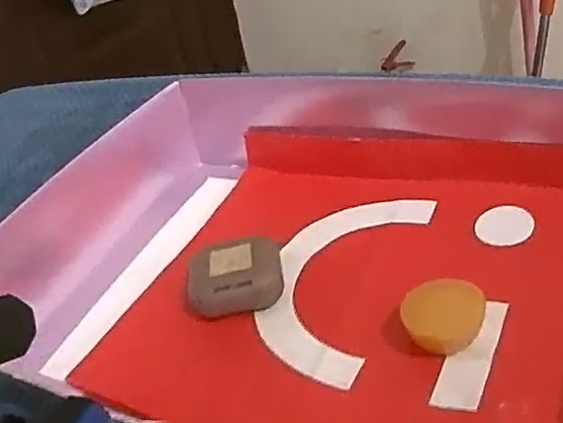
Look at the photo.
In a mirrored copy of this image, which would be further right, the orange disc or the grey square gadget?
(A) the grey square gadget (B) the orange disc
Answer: A
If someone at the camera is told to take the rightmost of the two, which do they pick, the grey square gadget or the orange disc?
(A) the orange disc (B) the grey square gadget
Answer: A
